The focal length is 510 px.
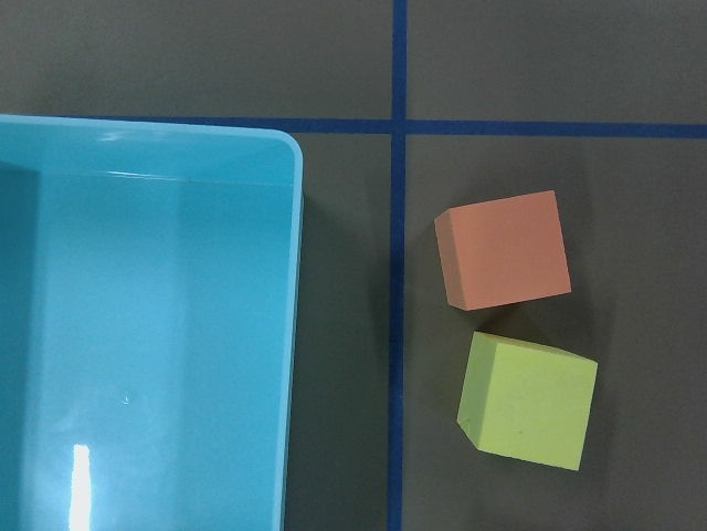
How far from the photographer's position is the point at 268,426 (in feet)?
1.176

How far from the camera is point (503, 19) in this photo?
14.16 inches

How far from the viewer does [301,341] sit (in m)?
0.361

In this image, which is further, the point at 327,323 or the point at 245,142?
the point at 327,323

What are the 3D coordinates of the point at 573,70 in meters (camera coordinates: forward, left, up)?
(0.360, -0.155, 0.138)

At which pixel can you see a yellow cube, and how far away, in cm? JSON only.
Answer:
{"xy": [527, 402], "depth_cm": 30.0}

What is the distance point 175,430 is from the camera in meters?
0.358

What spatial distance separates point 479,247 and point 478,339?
7.5 centimetres

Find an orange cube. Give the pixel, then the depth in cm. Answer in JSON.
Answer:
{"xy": [503, 248], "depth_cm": 30.1}

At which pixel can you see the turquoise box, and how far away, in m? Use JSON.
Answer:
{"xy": [144, 332], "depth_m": 0.358}

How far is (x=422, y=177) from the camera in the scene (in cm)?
36.1

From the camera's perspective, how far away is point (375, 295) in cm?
36.1

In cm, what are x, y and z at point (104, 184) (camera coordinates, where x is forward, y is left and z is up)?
(35.9, 17.4, 5.8)

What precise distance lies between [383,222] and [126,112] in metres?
0.198

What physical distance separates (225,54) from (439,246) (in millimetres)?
201

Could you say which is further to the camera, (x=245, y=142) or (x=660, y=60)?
(x=660, y=60)

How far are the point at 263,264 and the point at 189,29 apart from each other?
17.4cm

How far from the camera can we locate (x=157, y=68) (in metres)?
0.361

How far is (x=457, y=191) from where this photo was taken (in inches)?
14.19
